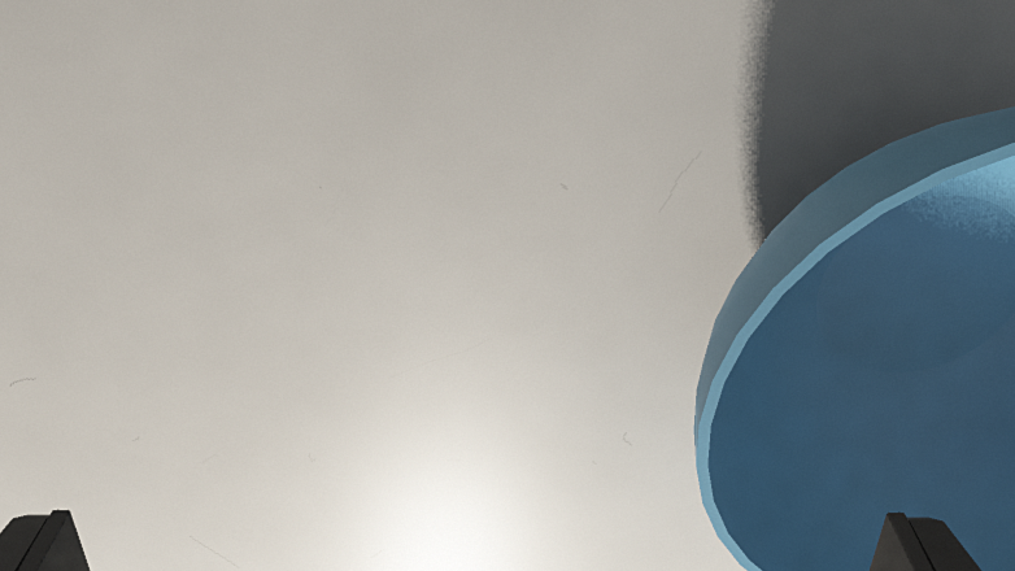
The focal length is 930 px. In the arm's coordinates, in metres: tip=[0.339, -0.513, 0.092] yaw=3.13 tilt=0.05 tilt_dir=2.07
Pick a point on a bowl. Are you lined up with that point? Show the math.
Bowl: pixel (893, 369)
Where the gripper would land: (478, 22)
Error right in the picture ≈ 0.132 m
Error up in the picture ≈ -0.111 m
Picture right, in the arm's axes = (cos(yaw), sin(yaw)) = (cos(3.13), sin(3.13)) = (-1.000, 0.012)
Picture up, in the arm's axes = (-sin(yaw), cos(yaw)) = (-0.012, -1.000)
Move = error right × picture right + error up × picture up = 0.132 × (-1.000, 0.012) + (-0.111) × (-0.012, -1.000) = (-0.131, 0.113) m
Target = tip + move = (0.339, -0.513) + (-0.131, 0.113) = (0.208, -0.400) m
Distance to move = √((-0.131)² + 0.113²) = 0.173 m
Lined up (within 0.02 m)? 0.173 ≥ 0.02, so no
